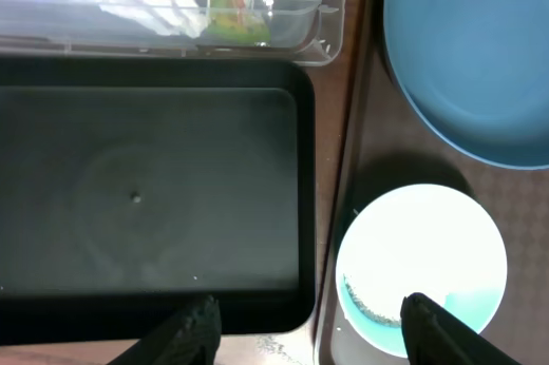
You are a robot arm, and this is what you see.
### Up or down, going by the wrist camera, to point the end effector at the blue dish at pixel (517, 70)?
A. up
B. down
A

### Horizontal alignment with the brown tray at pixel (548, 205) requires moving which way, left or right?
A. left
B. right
B

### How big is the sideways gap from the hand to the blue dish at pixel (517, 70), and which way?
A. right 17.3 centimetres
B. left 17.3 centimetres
A

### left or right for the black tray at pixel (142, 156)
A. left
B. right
A

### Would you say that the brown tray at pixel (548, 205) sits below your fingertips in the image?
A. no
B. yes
A

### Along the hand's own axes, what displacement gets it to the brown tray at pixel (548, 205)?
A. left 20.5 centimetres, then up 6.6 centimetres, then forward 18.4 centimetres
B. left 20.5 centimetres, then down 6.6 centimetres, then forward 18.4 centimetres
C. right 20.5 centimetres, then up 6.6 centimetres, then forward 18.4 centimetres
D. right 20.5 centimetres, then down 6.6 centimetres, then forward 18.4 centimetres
D

